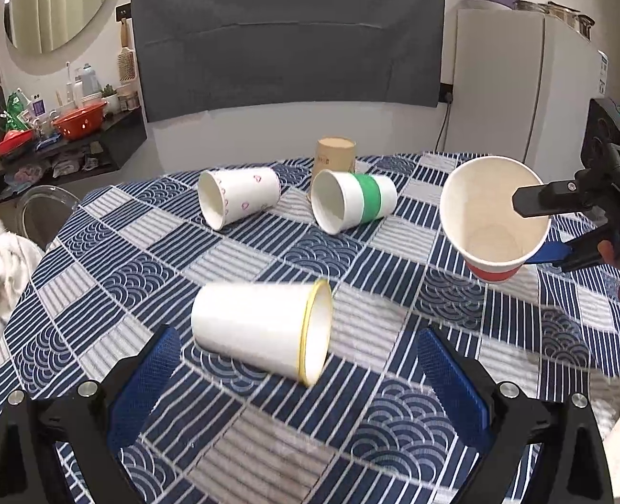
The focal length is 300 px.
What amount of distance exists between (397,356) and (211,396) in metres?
0.151

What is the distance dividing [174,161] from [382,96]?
2.807 ft

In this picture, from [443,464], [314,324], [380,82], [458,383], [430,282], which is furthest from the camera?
[380,82]

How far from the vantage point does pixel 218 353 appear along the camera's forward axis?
224 mm

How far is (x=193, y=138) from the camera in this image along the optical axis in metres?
0.985

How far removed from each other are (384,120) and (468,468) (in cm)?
117.0

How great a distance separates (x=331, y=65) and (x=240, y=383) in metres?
1.047

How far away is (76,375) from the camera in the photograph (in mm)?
184

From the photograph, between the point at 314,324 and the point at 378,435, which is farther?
the point at 314,324

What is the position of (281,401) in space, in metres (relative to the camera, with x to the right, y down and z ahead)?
(-0.020, 0.109, 0.194)

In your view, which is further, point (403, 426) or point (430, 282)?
point (430, 282)

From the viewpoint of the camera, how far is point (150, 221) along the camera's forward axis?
37.2 centimetres

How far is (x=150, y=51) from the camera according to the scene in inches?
28.83

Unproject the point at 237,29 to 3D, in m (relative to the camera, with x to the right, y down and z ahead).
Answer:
(-0.236, -0.747, 0.760)

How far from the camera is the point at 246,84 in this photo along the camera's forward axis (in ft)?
2.943

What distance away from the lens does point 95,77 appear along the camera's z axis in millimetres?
708

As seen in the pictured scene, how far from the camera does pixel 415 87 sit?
1003 millimetres

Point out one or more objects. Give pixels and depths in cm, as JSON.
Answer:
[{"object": "checked tablecloth", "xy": [393, 435], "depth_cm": 17.3}, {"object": "brown cup", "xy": [335, 160], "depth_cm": 36.0}, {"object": "green-banded cup", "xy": [353, 206], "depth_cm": 31.9}, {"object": "yellow-rimmed cup", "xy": [261, 327], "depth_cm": 17.6}, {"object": "heart-print cup", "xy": [238, 200], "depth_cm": 33.3}]
